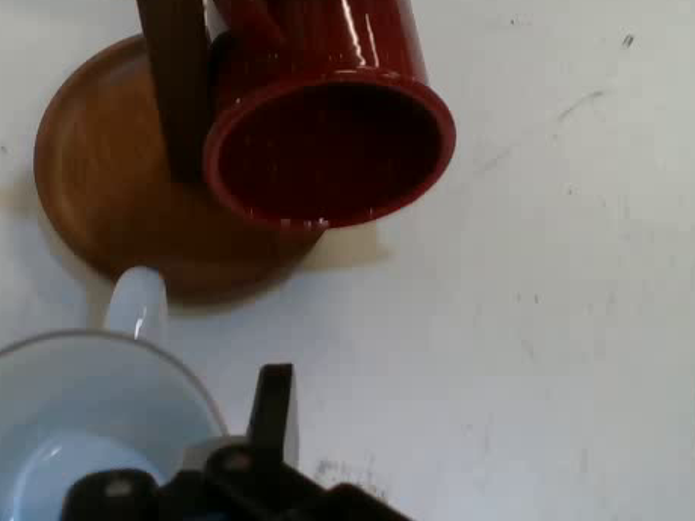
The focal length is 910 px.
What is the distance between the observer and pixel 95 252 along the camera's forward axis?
415 millimetres

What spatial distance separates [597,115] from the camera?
476 mm

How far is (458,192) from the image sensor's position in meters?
0.45

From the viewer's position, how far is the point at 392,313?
427 millimetres

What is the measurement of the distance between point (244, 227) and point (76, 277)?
0.267 feet

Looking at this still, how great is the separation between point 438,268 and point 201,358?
0.391 ft

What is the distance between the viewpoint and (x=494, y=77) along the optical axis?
0.48m

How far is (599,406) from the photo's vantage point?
41.4cm

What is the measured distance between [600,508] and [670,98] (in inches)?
8.55

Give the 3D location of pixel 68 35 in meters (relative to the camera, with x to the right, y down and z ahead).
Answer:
(-0.146, -0.119, 0.476)

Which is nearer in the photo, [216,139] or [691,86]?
[216,139]

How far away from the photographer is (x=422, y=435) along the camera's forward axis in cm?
40.4

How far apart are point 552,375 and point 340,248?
0.11 metres

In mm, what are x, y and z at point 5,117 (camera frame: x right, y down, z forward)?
(-172, -72, 456)

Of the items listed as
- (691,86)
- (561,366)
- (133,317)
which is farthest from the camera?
(691,86)

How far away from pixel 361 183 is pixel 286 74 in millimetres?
87

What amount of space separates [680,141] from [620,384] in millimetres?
137

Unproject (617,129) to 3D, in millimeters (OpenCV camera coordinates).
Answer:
(138, -68, 473)

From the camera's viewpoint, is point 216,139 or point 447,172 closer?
point 216,139

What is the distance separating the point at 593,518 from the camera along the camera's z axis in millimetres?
395

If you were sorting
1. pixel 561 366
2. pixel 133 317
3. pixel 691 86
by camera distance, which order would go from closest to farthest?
pixel 133 317 → pixel 561 366 → pixel 691 86

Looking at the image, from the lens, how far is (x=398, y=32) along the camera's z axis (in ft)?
1.14

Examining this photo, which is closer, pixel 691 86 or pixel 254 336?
pixel 254 336
